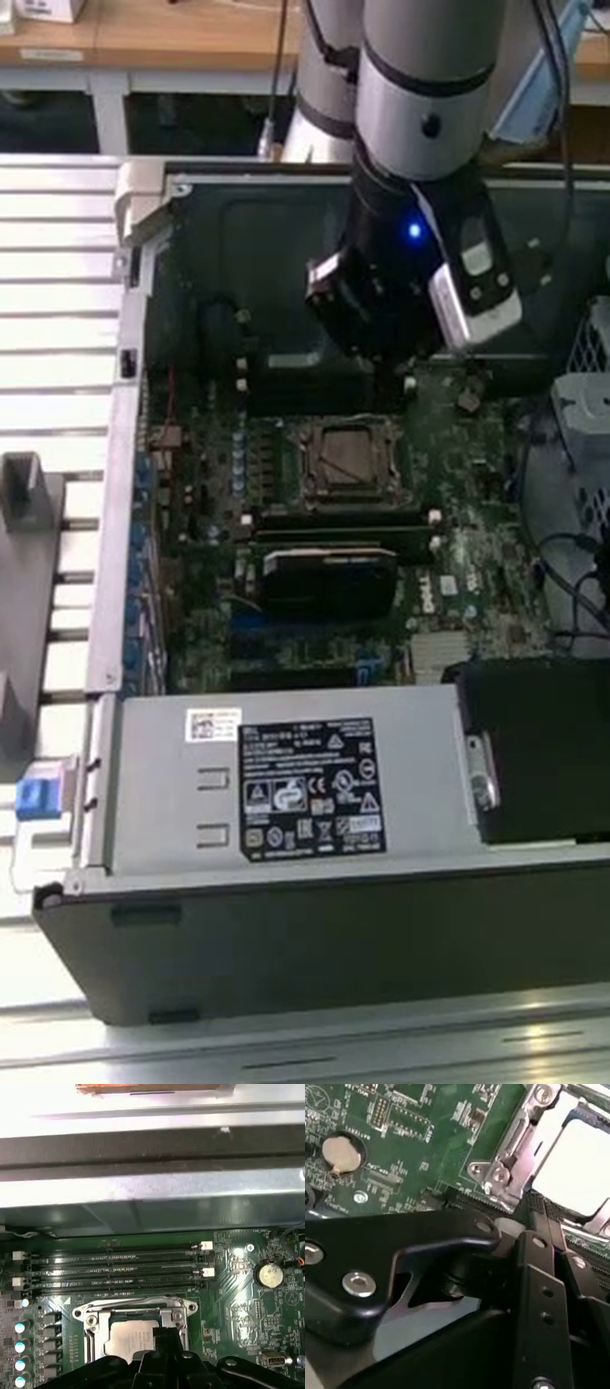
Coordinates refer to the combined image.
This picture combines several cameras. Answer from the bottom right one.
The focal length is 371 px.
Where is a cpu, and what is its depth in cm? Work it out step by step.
Pixel: (585, 1166)
Edge pixels: (564, 1206), (608, 1133)
Size in pixels = √((608 - 564)² + (1206 - 1133)²) = 85 px
Real size ≈ 4.3 cm
Distance from the camera = focal length × real size / size in pixels = 371 × 4.3 / 85 = 18.8 cm
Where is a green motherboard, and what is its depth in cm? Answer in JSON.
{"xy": [426, 1105], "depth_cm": 17.8}
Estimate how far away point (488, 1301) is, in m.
0.111
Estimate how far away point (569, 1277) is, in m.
0.113
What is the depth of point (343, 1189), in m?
0.208
